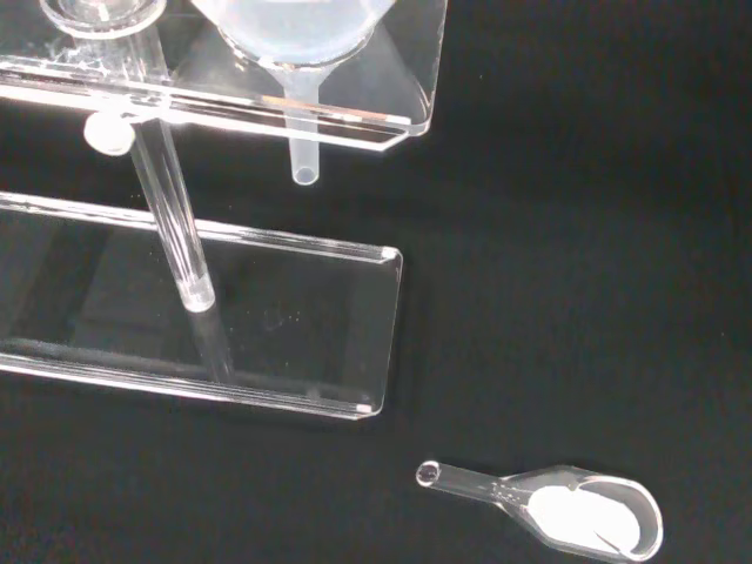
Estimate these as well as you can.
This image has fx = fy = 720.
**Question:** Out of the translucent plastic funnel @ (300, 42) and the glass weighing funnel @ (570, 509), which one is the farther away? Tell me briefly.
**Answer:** I think the glass weighing funnel.

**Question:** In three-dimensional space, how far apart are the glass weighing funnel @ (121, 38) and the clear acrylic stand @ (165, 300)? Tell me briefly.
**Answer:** 18.5 cm

